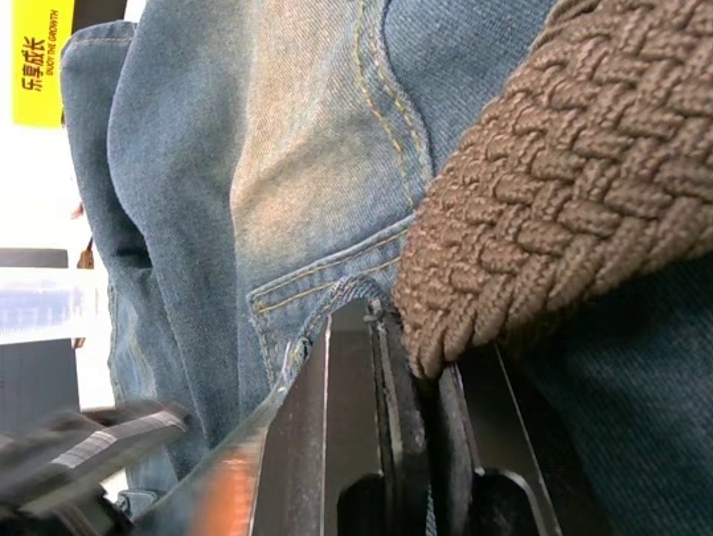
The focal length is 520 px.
deeper object, the braided strap seen at (570, 191) vs pixel (315, 221) ... pixel (315, 221)
camera depth of pixel (8, 323) (centimetres) ... 48.9
measured distance the braided strap seen at (570, 191) to pixel (8, 323) (centimetres) ... 55.8
nearer to lens (pixel (707, 170) / pixel (78, 282)) ... pixel (707, 170)
pixel (274, 293) range from camera (centimetres) ... 15.1
distance from camera to pixel (466, 404) (centimetres) ... 6.2
3D distance between pixel (466, 404) and pixel (78, 282) (centimetres) ... 53.9
pixel (360, 80) depth (centimetres) ... 11.7
